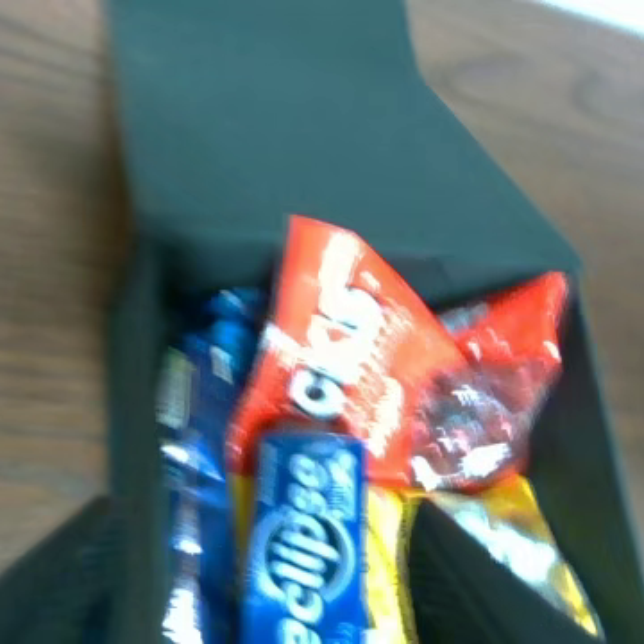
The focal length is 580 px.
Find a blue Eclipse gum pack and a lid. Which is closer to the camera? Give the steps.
Blue Eclipse gum pack: pixel (303, 607), depth: about 17.6 cm
Lid: pixel (283, 115), depth: about 29.4 cm
Compare the depths: 17.6 < 29.4
Answer: blue Eclipse gum pack
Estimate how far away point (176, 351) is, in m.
0.19
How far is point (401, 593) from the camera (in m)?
0.19
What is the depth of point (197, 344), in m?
0.20
